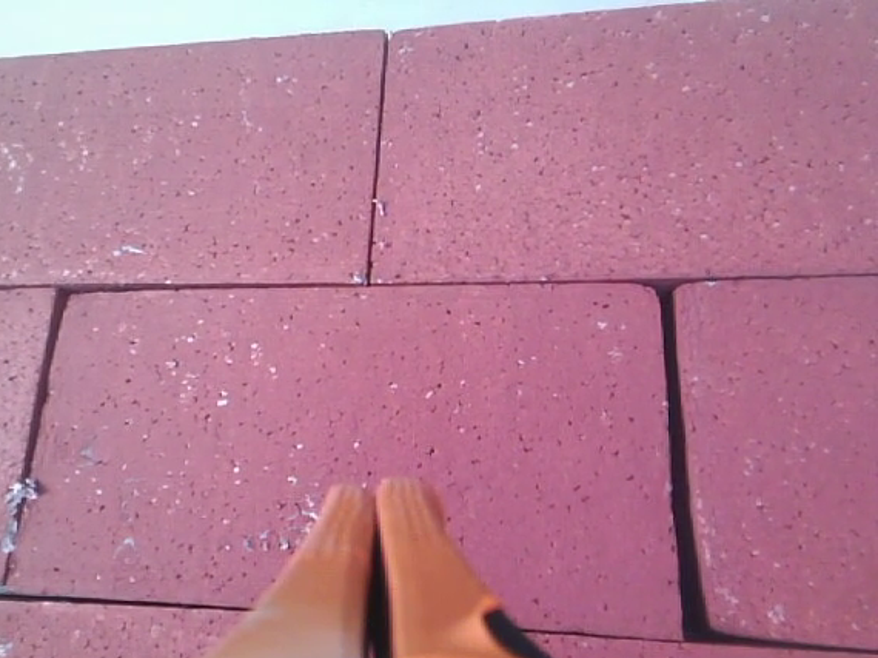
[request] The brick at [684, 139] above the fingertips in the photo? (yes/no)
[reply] Yes
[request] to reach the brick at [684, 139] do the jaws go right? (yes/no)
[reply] Yes
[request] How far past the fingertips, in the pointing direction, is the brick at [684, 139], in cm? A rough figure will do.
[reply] 19 cm
